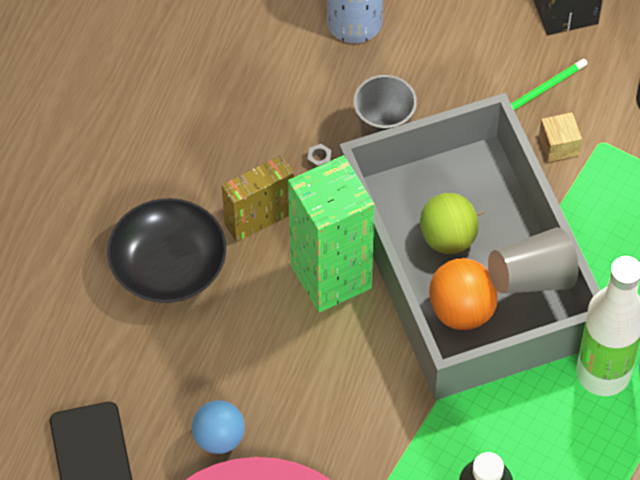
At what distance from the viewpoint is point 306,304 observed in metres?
2.627

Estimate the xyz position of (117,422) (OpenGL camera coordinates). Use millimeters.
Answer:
(-219, -197, -2548)

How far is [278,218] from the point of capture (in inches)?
105.28

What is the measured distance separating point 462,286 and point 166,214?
1.173ft

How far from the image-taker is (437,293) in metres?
2.561

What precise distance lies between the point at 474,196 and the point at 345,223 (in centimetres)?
26.2

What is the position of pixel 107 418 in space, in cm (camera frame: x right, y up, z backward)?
(-23.0, -19.3, -255.0)

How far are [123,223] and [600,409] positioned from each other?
569 millimetres

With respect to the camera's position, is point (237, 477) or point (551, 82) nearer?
point (237, 477)

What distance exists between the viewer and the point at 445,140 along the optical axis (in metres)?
2.698

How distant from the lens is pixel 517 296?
262.7 cm

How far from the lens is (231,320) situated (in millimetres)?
2618

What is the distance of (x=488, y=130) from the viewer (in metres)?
2.714

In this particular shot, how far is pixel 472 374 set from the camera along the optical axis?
8.345 ft

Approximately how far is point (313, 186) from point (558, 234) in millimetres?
277

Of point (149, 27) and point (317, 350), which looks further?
point (149, 27)
